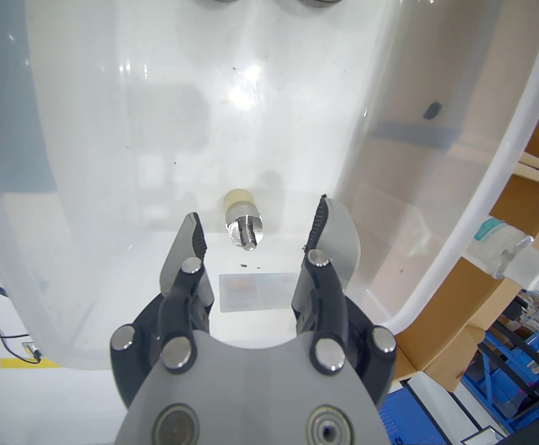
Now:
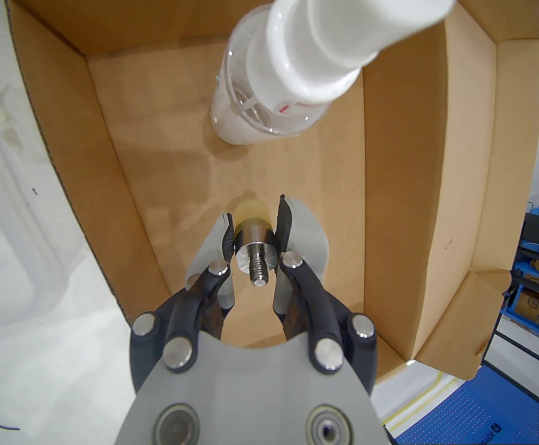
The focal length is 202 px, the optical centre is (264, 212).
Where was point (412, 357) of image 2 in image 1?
[422, 369]
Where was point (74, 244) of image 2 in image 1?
[279, 255]
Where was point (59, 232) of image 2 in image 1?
[275, 246]
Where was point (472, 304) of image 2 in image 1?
[459, 345]
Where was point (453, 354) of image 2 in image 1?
[444, 374]
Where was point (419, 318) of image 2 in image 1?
[442, 349]
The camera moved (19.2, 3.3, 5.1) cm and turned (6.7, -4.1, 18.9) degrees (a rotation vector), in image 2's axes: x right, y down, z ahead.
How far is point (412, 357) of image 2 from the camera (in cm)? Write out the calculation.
In image 1: (422, 369)
Lens distortion: too large to triangulate
Estimated depth ≈ 19.6 cm
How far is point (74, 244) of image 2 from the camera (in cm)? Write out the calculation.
In image 1: (279, 255)
Lens distortion: too large to triangulate
Estimated depth ≈ 14.6 cm
